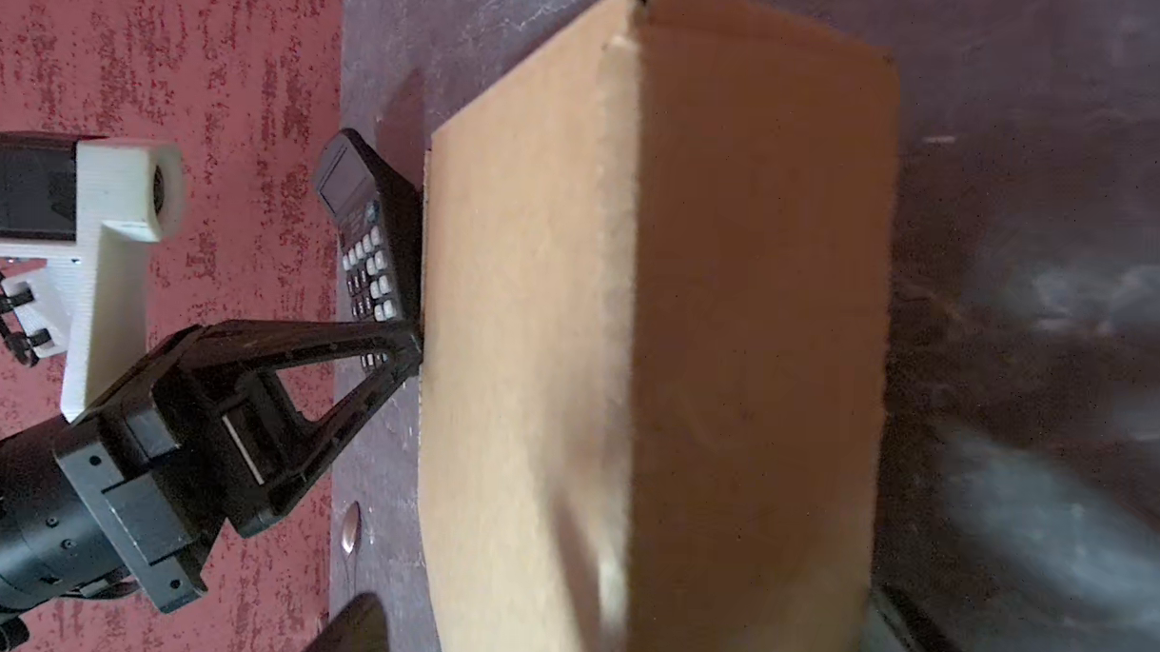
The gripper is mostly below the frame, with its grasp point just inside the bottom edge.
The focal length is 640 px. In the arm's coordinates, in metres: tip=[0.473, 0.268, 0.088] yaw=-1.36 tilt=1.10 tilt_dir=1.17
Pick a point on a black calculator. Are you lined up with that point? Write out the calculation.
Black calculator: pixel (369, 196)
Spot straight below the gripper: (896, 541)
Offset right in the image ~ -0.322 m
Offset up in the image ~ 0.111 m
Image right, in the arm's axes = (cos(yaw), sin(yaw)) = (cos(-1.36), sin(-1.36)) = (0.209, -0.978)
Image up, in the arm's axes = (-sin(yaw), cos(yaw)) = (0.978, 0.209)
Move = offset right * image right + offset up * image up = -0.322 * (0.209, -0.978) + 0.111 * (0.978, 0.209) = (0.041, 0.338) m
Target = tip + move = (0.473, 0.268) + (0.041, 0.338) = (0.514, 0.606) m
Distance to move = sqrt(0.041**2 + 0.338**2) = 0.340 m
Lined up (within 0.02 m)? 0.340 >= 0.02, so no
